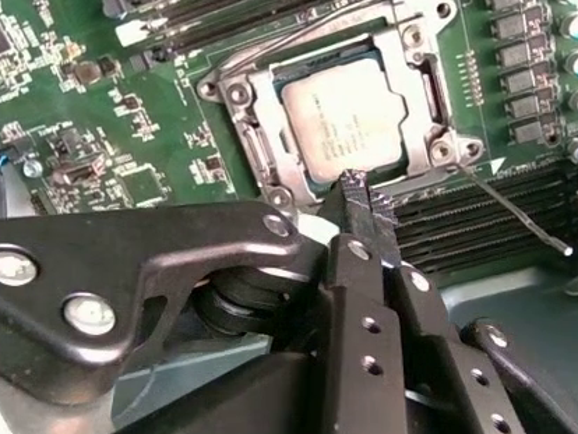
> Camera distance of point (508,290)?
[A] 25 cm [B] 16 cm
A
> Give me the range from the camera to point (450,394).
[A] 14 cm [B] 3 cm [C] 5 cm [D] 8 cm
D
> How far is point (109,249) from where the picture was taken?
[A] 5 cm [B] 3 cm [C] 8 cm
C
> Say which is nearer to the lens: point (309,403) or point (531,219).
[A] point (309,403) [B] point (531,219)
A
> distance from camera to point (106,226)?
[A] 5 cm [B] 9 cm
B
